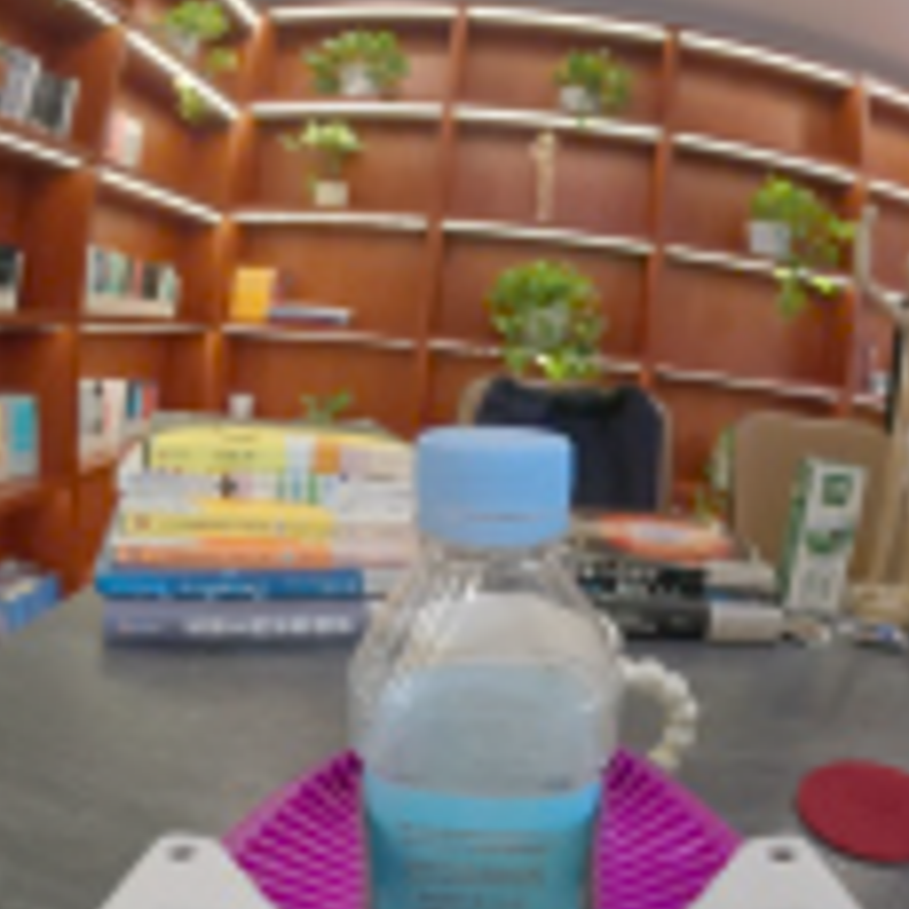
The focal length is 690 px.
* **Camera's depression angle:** 9°
